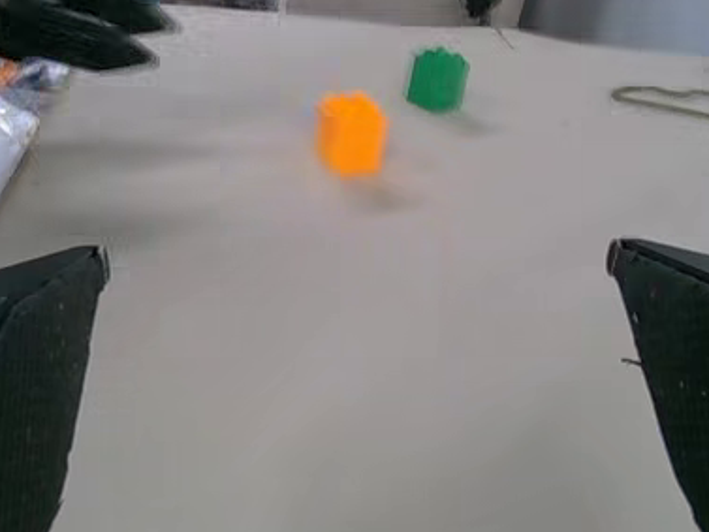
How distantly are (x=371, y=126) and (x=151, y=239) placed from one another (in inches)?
6.06

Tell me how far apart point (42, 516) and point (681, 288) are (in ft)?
0.253

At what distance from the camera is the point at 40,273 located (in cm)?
8.6

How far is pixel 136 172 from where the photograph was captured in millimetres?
424

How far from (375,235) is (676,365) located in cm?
31.6

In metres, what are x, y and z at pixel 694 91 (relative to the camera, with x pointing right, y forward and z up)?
(0.326, 0.707, 0.168)

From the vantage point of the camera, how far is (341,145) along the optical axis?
0.447m

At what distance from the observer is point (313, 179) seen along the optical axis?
0.447m

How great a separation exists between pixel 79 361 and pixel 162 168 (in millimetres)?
353

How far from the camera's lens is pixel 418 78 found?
22.47 inches

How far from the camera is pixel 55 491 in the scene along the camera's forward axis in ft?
0.281

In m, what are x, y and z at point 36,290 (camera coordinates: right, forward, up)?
(-0.035, 0.081, -0.003)

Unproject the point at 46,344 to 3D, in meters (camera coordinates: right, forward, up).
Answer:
(-0.034, 0.082, -0.009)

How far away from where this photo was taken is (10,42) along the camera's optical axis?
37.8cm

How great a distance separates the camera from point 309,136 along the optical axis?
50.1 centimetres

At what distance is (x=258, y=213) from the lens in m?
0.407

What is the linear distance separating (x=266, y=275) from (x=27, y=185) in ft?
0.478
